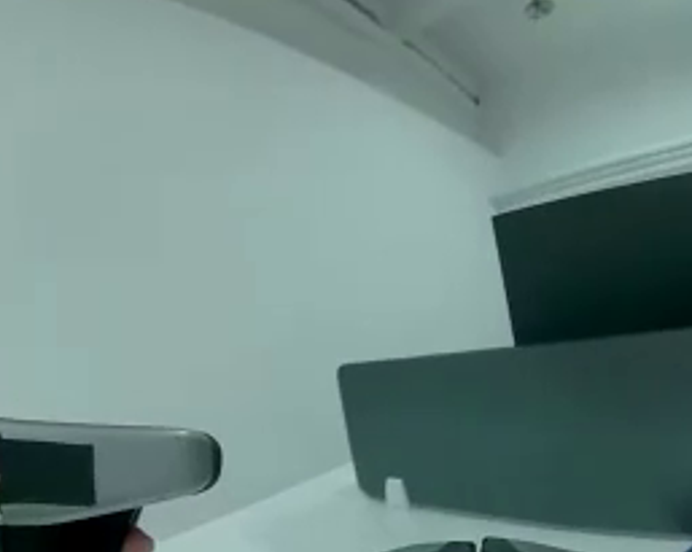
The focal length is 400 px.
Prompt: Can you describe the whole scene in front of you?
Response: I see a plain pale wall and ceiling with a greenish tint, and a white surface below them. A dark grey-green panel stands on the surface, held by a small white bracket, with a larger dark rectangle behind it on the right. At the lower left is a grey, rounded-ended object with a dark patch, and a bit of what looks like a fingertip shows beneath it.

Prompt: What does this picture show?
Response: It shows an upward-tilted view of a pale room with a dark panel standing on a white surface and a grey, rounded-ended object at the lower left.

Prompt: How far away from the viewer does pixel (292, 332) sit (metres)?
Response: 1.74 m

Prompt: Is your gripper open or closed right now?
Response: I can't tell for sure, because only the tops of what may be my gripper's fingers show at the bottom edge.

Prompt: By how much does the camera's distance to pixel (488, 122) exceed its distance to the divider at pixel (663, 426) (metres)?
Response: 3.30 m

Prompt: Compute the depth of pixel (356, 251) in camera coordinates. (Unit: metres)
Response: 2.10 m

Prompt: what is distance between the divider at pixel (663, 426) and pixel (488, 122)
(Unit: metres)
Response: 3.80 m

